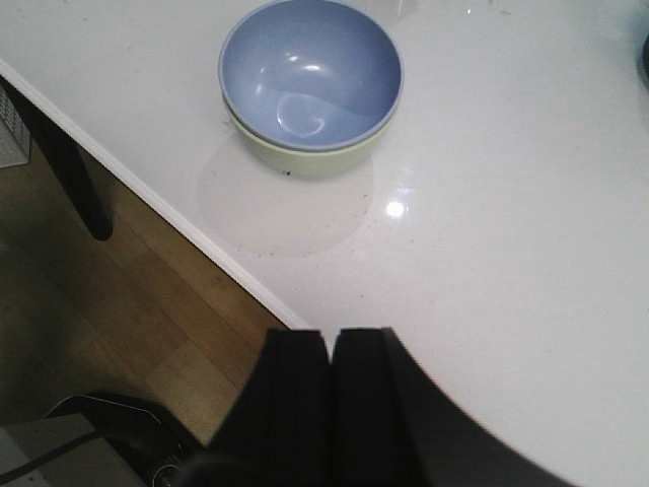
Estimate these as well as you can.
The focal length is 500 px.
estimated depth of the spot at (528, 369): 0.337 m
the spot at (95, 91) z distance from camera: 0.443 m
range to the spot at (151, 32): 0.484 m
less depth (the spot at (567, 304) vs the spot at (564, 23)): The spot at (567, 304)
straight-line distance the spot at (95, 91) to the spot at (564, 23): 0.466 m
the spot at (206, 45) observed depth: 0.480 m
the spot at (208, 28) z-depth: 0.491 m
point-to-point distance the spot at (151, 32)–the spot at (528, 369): 0.440 m
